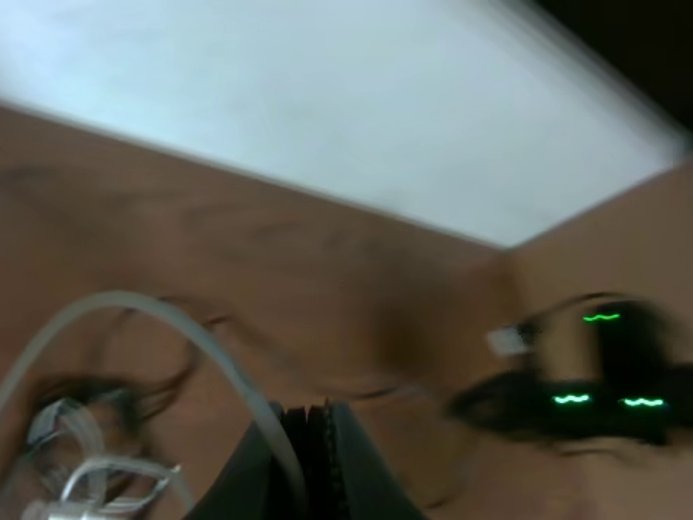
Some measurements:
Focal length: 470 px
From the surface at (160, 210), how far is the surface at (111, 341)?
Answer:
Going straight from the surface at (160, 210) to the surface at (111, 341) covers 18.3 centimeters.
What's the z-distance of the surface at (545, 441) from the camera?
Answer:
The surface at (545, 441) sits 48.2 centimeters from the camera.
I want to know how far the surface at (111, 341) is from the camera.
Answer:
The camera depth at the surface at (111, 341) is 47.3 centimeters.
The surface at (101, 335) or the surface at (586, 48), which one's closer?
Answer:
Of the surface at (586, 48) and the surface at (101, 335), the lower depth value goes to the surface at (101, 335).
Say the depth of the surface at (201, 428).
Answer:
From where the picture was taken, the surface at (201, 428) is about 49.8 centimeters away.
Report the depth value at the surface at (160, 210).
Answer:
The range from the camera to the surface at (160, 210) is 57.8 centimeters.
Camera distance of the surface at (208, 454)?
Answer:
The z-distance from the camera to the surface at (208, 454) is 49.1 centimeters.
